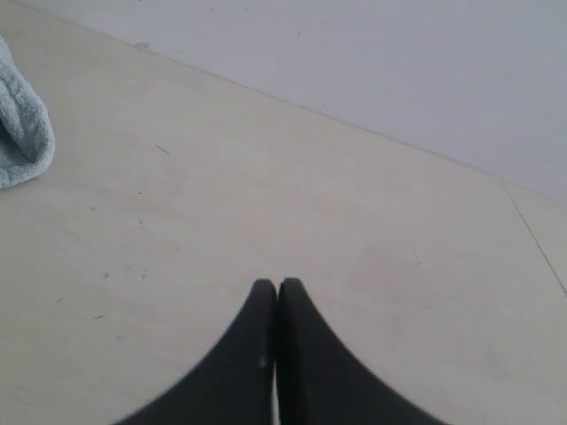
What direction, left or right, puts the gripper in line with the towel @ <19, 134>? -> Left
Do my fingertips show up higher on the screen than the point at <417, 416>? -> Yes
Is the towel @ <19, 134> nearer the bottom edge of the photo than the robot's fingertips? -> No
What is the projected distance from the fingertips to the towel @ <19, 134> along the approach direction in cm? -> 26.7 centimeters
